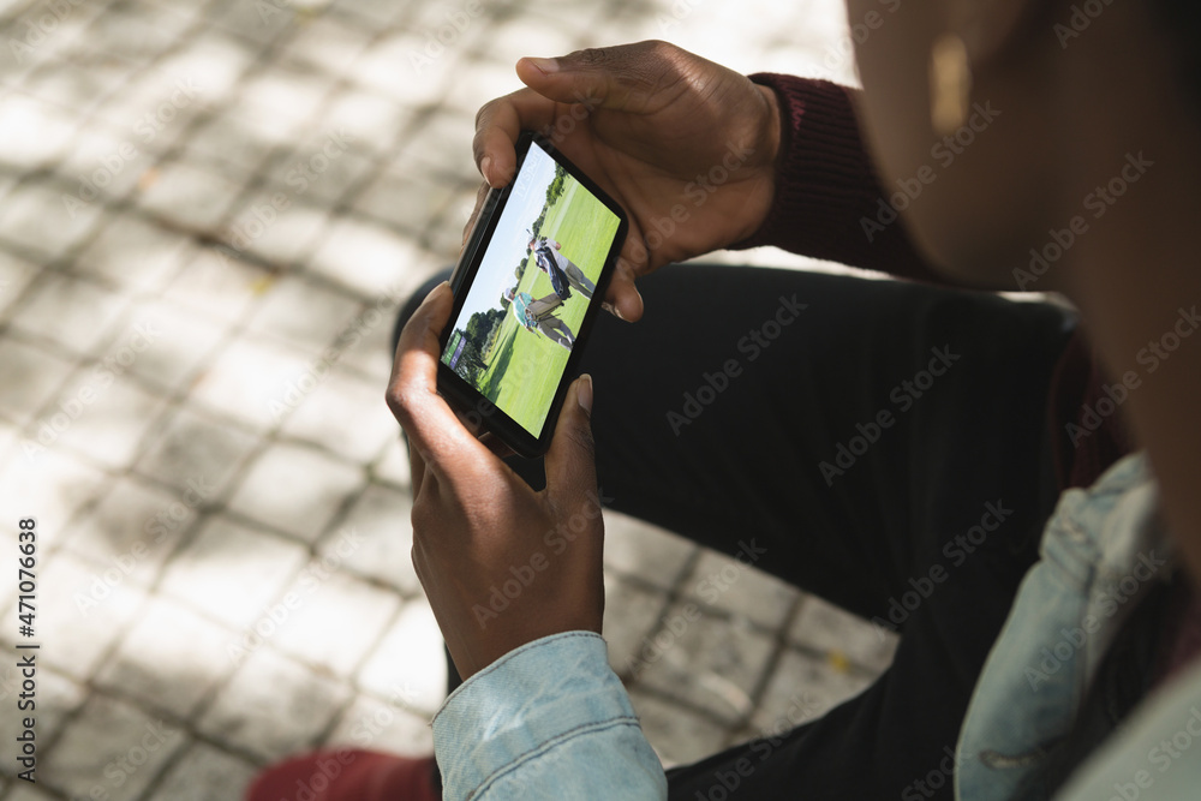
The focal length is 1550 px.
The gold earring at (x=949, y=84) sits 49.6 centimetres from the camera.
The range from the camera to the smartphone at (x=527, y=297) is 75.0 centimetres.
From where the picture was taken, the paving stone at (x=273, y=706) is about 97.9 centimetres away.
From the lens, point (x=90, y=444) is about 108.8 centimetres away.
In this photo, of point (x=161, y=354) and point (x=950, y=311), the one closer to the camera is point (x=950, y=311).
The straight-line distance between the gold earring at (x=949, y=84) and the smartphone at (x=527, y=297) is 29.8 centimetres.
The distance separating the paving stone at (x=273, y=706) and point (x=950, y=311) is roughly 49.6 centimetres.
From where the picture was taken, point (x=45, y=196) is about 123.3 centimetres away.
